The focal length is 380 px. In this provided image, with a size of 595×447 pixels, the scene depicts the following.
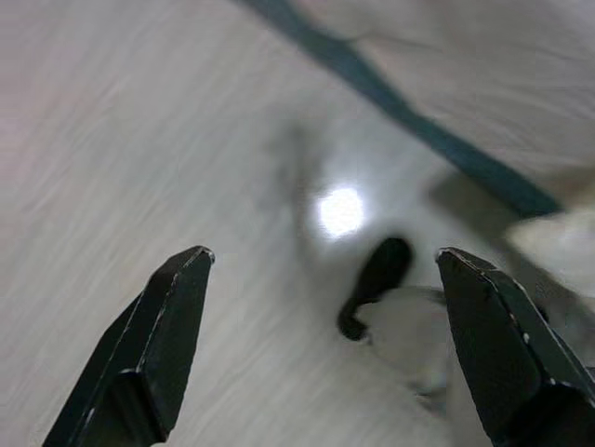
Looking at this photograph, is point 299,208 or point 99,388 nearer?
point 99,388

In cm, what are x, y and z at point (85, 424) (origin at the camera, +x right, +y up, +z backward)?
(-3.4, -3.3, -5.9)

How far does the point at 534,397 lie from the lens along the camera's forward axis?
0.223ft

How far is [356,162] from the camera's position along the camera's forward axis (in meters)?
0.671

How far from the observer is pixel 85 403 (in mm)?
61

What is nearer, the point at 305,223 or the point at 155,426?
the point at 155,426

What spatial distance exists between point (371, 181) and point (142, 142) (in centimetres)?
42.1

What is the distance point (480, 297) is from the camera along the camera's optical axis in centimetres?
8.7

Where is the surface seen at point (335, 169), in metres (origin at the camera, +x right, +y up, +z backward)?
(0.060, 0.088, -0.675)

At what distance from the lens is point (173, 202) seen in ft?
2.302

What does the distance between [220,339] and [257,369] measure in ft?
0.298

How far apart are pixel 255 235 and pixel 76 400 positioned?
63.6 cm

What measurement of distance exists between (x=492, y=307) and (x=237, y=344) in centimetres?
66.8

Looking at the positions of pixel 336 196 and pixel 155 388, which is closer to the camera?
pixel 155 388

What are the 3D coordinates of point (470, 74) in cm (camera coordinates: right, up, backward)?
(15.6, 13.2, -34.8)

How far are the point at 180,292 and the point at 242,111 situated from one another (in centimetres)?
63.0

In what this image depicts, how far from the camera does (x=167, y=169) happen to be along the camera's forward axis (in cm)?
69.7

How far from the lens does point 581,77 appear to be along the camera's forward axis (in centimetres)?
27.5

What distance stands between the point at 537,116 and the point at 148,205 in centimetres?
62.3

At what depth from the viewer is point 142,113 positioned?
2.238 feet

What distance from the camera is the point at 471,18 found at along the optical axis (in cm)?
29.2
